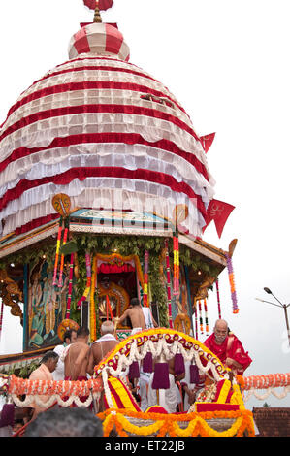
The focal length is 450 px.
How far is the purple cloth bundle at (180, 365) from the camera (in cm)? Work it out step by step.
Edge pixels: (179, 353), (179, 374)
Physical size ≈ 35.2 cm
Size in pixels = 374 − 353 = 21 px
Distance = focal length × physical size ÷ size in pixels = 450 × 35.2 ÷ 21 = 754.3 cm
